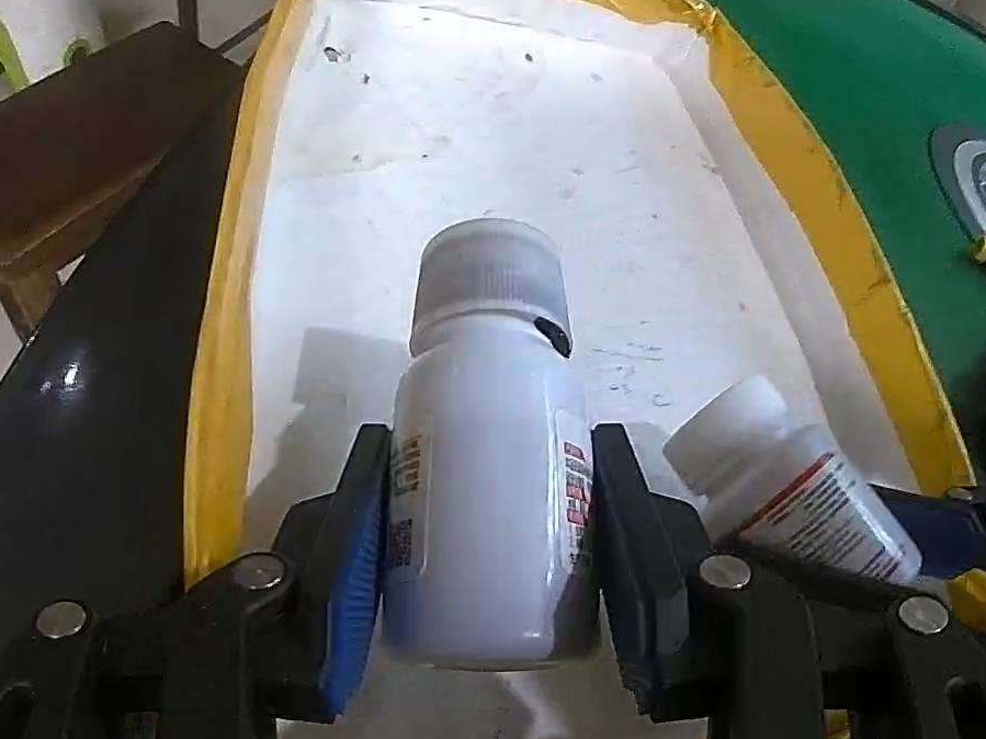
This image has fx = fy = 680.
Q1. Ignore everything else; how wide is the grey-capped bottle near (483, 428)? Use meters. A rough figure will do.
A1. Edge to edge, the grey-capped bottle near (483, 428) spans 0.03 m.

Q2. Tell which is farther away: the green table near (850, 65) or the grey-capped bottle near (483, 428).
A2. Of the green table near (850, 65) and the grey-capped bottle near (483, 428), the more remote from the camera is the green table.

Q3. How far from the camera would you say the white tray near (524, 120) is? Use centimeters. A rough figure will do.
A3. The estimated depth of the white tray near (524, 120) from the camera is 22 cm.

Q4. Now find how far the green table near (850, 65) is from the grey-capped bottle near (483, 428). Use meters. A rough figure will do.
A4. The actual distance between the grey-capped bottle near (483, 428) and the green table near (850, 65) is close to 0.39 m.

